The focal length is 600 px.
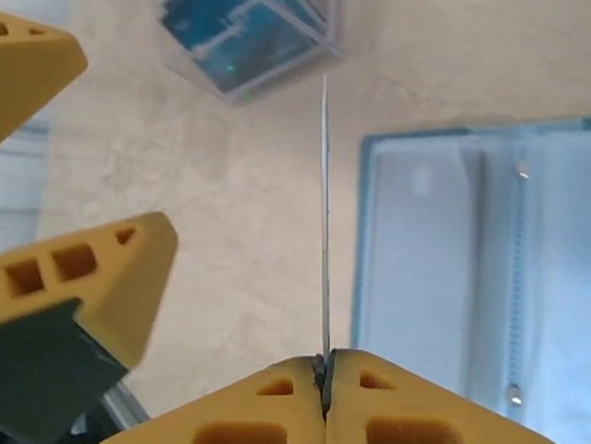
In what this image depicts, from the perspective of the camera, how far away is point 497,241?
0.197 m

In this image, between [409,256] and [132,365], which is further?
[409,256]

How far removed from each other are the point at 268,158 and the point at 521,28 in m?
0.161

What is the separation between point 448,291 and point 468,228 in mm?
24

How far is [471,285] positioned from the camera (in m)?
0.205

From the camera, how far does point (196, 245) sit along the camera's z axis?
390 millimetres

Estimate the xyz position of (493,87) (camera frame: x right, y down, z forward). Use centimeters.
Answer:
(7.1, -4.8, 20.7)

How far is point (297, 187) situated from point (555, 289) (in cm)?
15.0

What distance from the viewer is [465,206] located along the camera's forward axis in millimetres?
206

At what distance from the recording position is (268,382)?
0.083 metres

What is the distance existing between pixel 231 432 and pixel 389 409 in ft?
0.063

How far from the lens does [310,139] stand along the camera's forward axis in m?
0.294

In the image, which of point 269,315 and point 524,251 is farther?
point 269,315

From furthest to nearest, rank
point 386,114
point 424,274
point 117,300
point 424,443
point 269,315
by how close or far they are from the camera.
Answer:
point 269,315 → point 386,114 → point 424,274 → point 117,300 → point 424,443

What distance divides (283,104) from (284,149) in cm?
2.5

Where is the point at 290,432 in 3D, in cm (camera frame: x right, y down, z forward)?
(0.0, 2.4, 7.1)

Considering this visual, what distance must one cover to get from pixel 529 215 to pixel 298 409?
5.43 inches

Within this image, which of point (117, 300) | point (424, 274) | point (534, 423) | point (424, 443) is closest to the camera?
point (424, 443)

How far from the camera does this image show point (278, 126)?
31.7 centimetres

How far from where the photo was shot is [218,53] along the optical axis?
0.317m

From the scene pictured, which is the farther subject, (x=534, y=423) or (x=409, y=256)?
(x=409, y=256)

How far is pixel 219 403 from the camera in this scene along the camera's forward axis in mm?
78

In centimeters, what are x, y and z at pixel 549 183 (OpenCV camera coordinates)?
(8.0, -1.2, 18.3)
